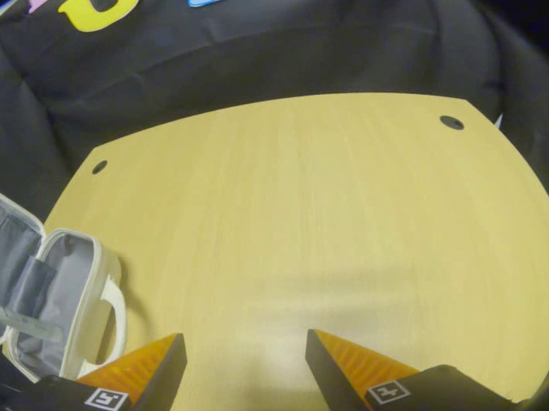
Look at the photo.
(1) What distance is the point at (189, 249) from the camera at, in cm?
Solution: 31.8 centimeters.
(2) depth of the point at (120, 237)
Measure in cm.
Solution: 36.9 centimeters.
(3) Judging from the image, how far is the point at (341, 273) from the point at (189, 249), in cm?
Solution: 20.1 centimeters.
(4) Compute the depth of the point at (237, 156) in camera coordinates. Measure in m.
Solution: 0.432 meters.
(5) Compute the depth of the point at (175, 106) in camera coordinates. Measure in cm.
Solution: 70.6 centimeters.
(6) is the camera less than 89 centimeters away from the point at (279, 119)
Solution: Yes.
